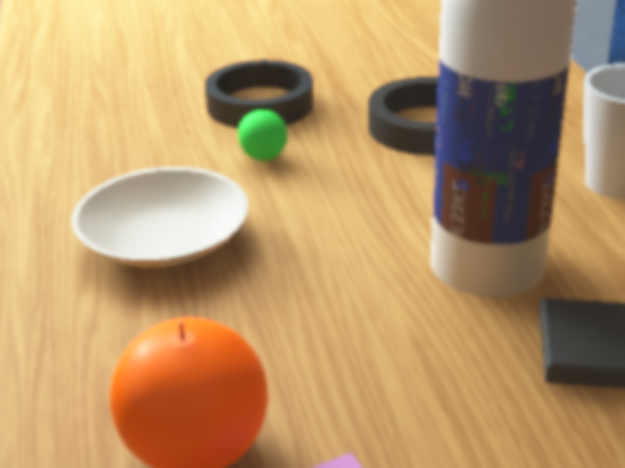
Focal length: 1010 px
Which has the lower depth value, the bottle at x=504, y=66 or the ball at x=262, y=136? The bottle.
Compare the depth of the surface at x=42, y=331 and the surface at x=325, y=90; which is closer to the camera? The surface at x=42, y=331.
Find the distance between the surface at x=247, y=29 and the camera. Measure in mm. 1046 millimetres.
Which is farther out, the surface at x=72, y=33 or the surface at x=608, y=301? The surface at x=72, y=33.
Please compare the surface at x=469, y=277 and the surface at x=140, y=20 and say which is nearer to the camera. The surface at x=469, y=277.
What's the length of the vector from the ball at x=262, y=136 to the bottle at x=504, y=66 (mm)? 264 millimetres.
